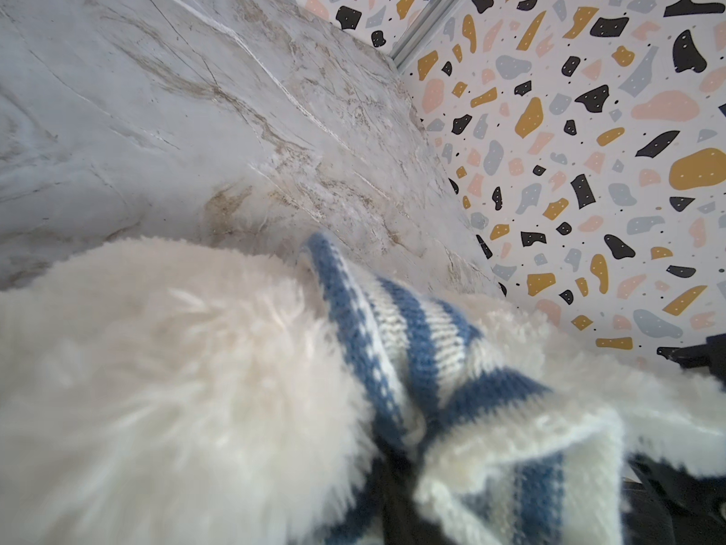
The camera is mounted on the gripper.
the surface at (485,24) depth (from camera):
63.9 centimeters.
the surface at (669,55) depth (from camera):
52.6 centimeters.
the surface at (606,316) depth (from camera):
60.8 centimeters.
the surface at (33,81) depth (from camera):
18.7 centimeters.
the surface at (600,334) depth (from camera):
61.6 centimeters.
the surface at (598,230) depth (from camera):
59.7 centimeters.
